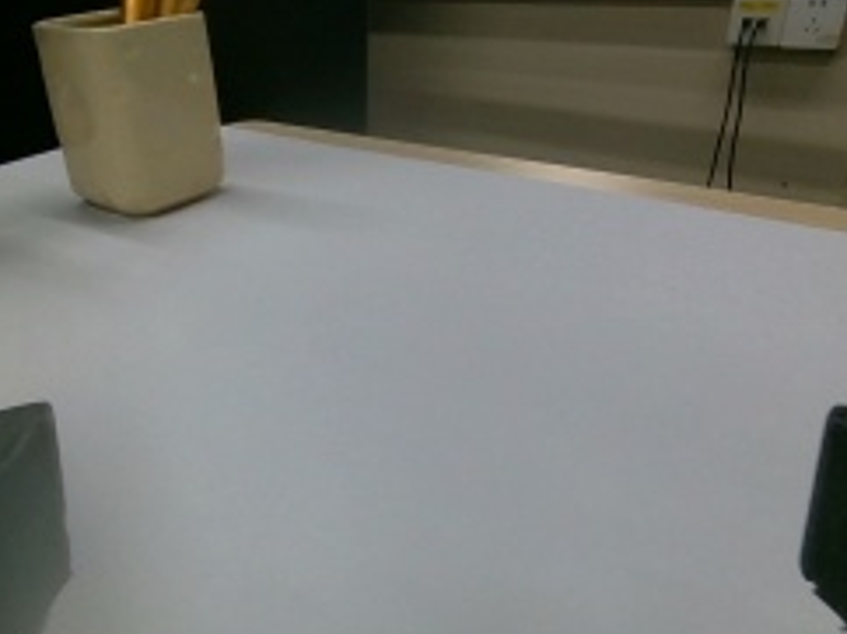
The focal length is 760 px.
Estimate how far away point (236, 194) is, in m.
0.494
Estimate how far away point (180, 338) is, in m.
0.326
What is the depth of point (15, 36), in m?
0.843
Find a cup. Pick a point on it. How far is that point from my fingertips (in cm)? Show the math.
Where the fingertips would meet: pixel (422, 422), depth ≈ 11.2 cm
Cup: pixel (131, 71), depth ≈ 41.9 cm
Forward = object depth − fingertip depth = 41.9 − 11.2 = 30.7 cm
Right of the fingertips ≈ -13.6 cm
Down from the fingertips ≈ -17.5 cm
Total distance = √(forward² + right² + down²) = √(30.7² + (-13.6)² + (-17.5)²) = 37.9 cm
